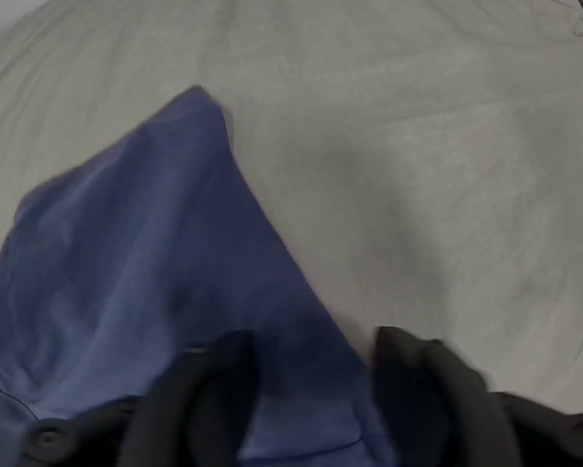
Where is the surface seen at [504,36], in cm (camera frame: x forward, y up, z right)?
(16.7, 18.3, 19.8)

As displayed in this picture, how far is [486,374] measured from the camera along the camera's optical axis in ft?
0.324

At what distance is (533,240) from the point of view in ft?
0.374

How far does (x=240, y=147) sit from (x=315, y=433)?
138mm

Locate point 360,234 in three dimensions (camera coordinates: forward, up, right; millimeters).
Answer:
(124, -1, 31)

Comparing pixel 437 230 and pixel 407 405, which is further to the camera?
pixel 437 230

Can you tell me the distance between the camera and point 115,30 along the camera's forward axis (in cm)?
20.5

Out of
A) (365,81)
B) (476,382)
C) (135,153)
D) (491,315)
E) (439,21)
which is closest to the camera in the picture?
(476,382)

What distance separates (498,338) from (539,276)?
42mm

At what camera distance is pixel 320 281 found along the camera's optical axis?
0.119 metres

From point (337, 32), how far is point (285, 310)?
192 millimetres

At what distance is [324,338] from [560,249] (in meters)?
0.141

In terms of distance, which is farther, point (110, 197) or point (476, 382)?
point (110, 197)

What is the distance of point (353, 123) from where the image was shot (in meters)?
0.143

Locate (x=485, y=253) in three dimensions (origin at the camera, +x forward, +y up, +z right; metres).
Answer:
(0.116, -0.012, 0.094)

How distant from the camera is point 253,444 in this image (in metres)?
0.101

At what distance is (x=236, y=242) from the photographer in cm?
12.2

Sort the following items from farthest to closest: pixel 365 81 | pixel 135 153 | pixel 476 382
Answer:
pixel 365 81, pixel 135 153, pixel 476 382

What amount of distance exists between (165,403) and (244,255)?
0.069 metres

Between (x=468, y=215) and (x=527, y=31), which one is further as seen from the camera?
(x=527, y=31)

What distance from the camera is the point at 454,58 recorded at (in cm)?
15.7

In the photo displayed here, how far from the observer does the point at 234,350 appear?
101 millimetres

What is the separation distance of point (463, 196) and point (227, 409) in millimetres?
141
